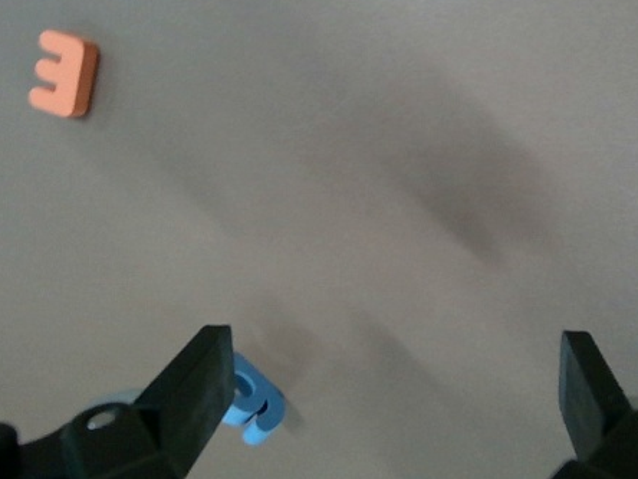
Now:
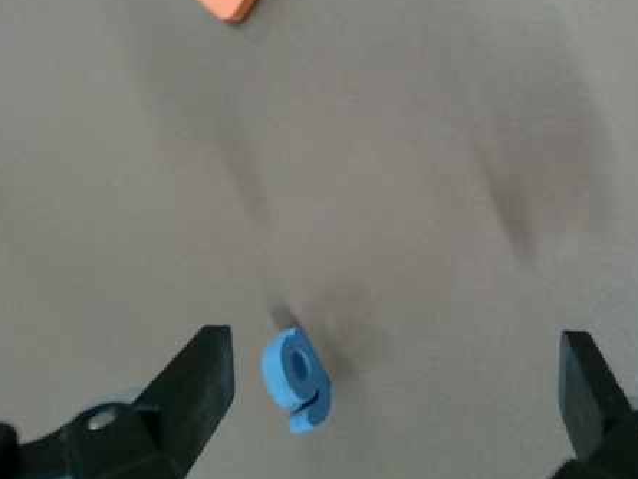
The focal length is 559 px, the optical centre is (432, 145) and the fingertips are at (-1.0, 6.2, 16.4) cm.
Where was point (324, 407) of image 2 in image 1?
[276, 415]
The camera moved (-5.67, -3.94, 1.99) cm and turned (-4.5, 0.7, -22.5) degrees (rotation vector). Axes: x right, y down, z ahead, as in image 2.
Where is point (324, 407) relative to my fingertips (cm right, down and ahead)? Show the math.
Match in image 1: (276, 415)
Lens distortion: small
Without the rotation = (276, 415) rotated by (4.5, -0.7, 22.5) degrees = (192, 286)
Disparity in x = 192 - 324 = -132 px
Pixels from centre = 192 - 432 = -240 px
Depth = (focal length · move right - pixels from centre · move ahead) / disparity = (559 · (-5.67) - (-240) · 1.99) / (-132) = (-3169.53 - (-477.6)) / (-132) = -2691.93 / (-132) = 20.4 cm
Right of the camera = (x - centre x) · depth / focal length = (324 - 432) · 20.4 / 559 = -3.9 cm
Down from the camera = (y - centre y) · depth / focal length = (407 - 145) · 20.4 / 559 = 9.6 cm
From the fingertips = (right, down, depth) - fingertips = (-3.9, 9.6, 20.4) - (-1.0, 6.2, 16.4) = (-2.9, 3.4, 4.0) cm
Between the fingers? no
